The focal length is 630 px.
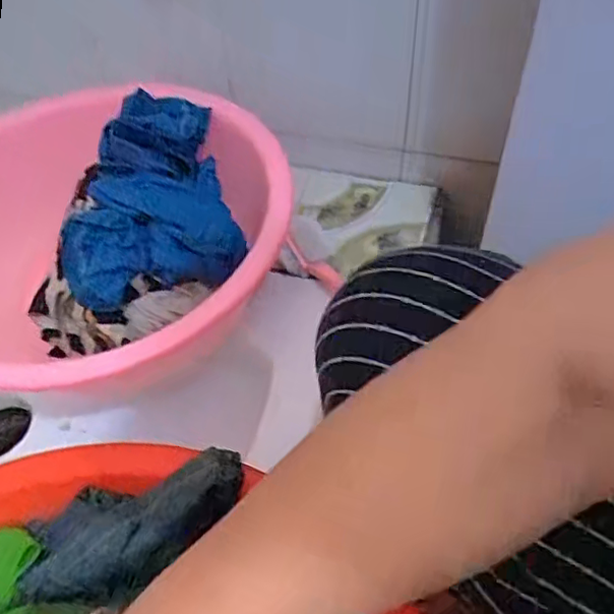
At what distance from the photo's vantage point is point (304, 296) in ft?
2.20

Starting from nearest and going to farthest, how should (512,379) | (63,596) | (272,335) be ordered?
(512,379), (63,596), (272,335)

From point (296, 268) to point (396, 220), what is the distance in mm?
158

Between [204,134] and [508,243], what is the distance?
323mm

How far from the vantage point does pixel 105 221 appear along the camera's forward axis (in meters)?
0.57

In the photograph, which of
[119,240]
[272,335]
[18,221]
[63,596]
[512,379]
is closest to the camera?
[512,379]

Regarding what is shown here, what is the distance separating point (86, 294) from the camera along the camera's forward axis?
0.57 metres

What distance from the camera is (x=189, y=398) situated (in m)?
0.69

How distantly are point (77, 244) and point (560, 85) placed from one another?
0.42 metres

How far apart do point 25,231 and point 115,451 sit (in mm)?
533

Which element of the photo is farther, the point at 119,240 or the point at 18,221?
the point at 18,221

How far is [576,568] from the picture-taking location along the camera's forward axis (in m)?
0.27

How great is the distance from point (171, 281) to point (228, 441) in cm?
20.4

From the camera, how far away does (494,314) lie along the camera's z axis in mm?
224

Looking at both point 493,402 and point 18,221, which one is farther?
point 18,221

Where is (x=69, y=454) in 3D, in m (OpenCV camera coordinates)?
(-0.158, 0.098, 0.418)

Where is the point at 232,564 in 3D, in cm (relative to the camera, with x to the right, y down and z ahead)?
(-2.6, 8.8, 21.5)

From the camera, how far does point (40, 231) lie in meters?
0.85

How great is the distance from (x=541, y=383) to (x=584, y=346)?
19mm

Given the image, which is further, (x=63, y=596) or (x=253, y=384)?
(x=253, y=384)

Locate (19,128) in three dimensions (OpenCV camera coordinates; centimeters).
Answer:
(-35.4, -22.0, 77.7)

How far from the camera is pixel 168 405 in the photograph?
2.248ft

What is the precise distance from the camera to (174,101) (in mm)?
630
